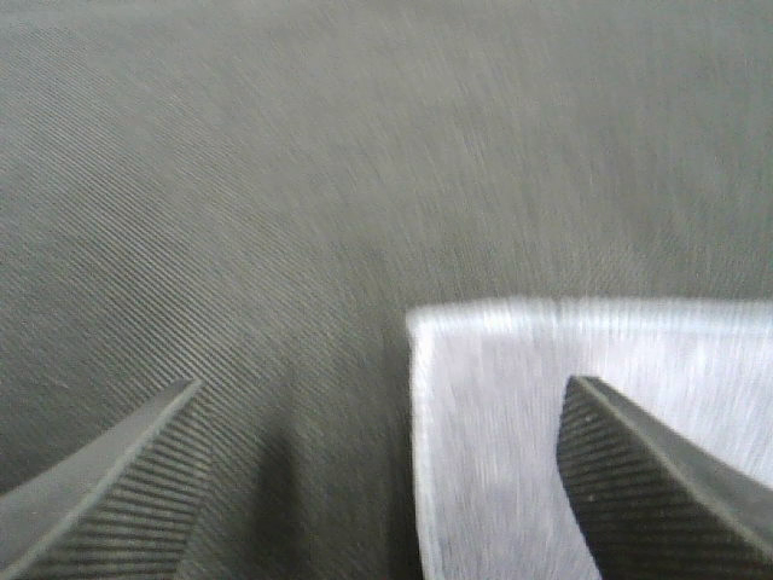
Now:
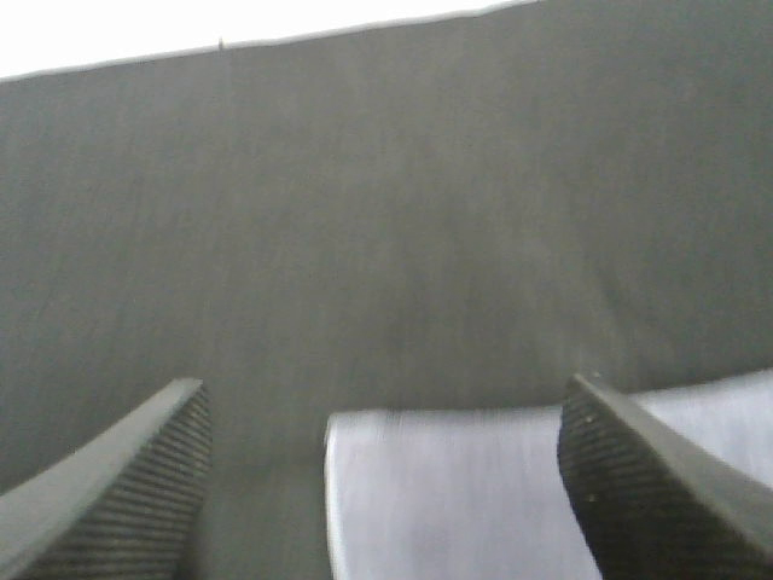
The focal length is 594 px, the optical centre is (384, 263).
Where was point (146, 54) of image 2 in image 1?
out of view
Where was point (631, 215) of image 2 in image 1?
out of view
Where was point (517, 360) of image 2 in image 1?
[744, 243]
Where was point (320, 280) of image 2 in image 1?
[384, 117]
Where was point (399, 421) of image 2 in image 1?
[536, 327]
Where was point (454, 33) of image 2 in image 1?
out of view
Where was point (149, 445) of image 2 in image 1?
on the gripper
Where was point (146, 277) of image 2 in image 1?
[106, 99]
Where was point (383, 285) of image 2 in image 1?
[489, 128]
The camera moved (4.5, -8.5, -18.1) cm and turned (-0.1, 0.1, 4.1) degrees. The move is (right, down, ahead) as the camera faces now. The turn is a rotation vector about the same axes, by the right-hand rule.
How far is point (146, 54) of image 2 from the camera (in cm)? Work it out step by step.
Match in image 1: out of view, so can't triangulate
Depth ≈ 71.0 cm
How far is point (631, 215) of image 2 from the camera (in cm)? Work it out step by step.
Match in image 1: out of view, so can't triangulate
Depth ≈ 48.9 cm
